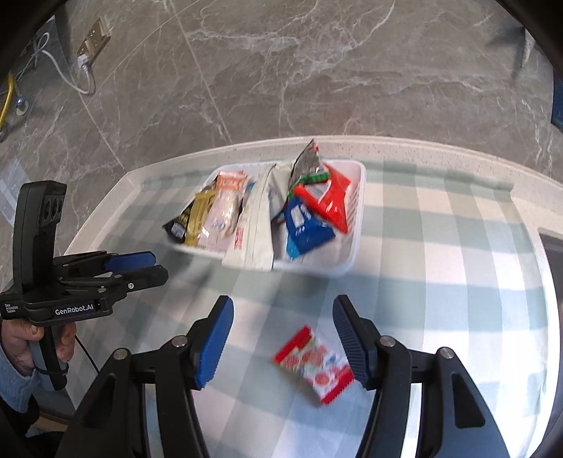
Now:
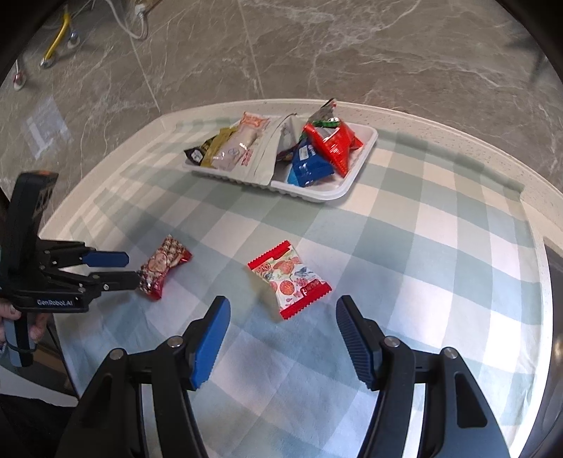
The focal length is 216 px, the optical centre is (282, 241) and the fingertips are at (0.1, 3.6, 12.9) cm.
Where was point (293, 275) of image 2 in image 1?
[325, 366]
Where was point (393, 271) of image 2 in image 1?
[414, 330]
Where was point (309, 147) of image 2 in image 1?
[301, 208]
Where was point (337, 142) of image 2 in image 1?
[332, 198]
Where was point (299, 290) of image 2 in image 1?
[333, 379]
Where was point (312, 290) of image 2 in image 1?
[345, 375]
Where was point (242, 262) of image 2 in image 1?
[266, 356]
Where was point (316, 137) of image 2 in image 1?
[309, 199]
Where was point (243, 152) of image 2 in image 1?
[230, 225]
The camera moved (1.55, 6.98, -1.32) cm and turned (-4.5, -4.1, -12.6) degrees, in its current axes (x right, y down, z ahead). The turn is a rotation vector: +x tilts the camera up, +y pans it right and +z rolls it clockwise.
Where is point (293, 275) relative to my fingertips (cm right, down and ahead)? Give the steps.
Same point in image 1: (325, 366)
Lens distortion: too large to triangulate
Depth ≈ 17.4 cm
Right of the camera = (x − centre x) × depth / focal length = (293 − 282) × 17.4 / 216 = 0.9 cm
Down from the camera = (y − centre y) × depth / focal length = (275 − 241) × 17.4 / 216 = 2.7 cm
From the fingertips = (right, down, depth) − fingertips = (0.9, 2.7, 17.4) − (0.1, 3.6, 12.9) = (0.8, -0.9, 4.5) cm
Between the fingers? no
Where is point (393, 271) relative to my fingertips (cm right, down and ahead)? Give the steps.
Same point in image 1: (414, 330)
Lens distortion: too large to triangulate
Depth ≈ 17.4 cm
Right of the camera ≈ 10.0 cm
Down from the camera ≈ 2.7 cm
From the fingertips = (right, down, depth) − fingertips = (10.0, 2.7, 17.4) − (0.1, 3.6, 12.9) = (9.9, -0.9, 4.5) cm
Between the fingers? no
